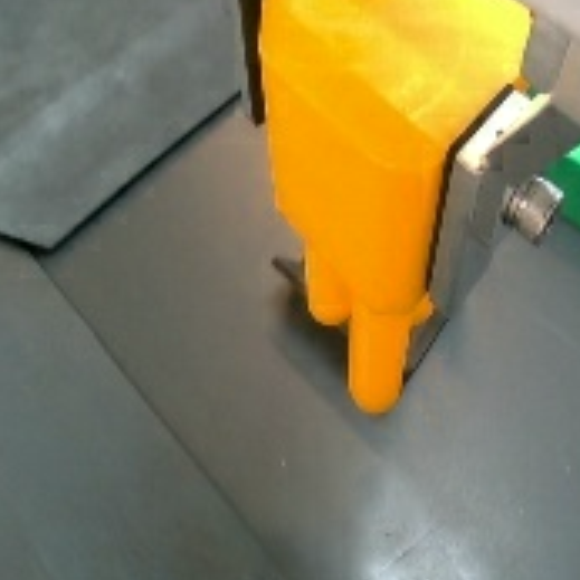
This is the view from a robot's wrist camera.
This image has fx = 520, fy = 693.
the spot at (336, 48) depth from viewpoint	5 in
camera-to-spot at (400, 538) distance	14 in
the spot at (420, 132) depth	4 in
the spot at (112, 290) depth value	18 in
the spot at (286, 494) distance from lens	14 in
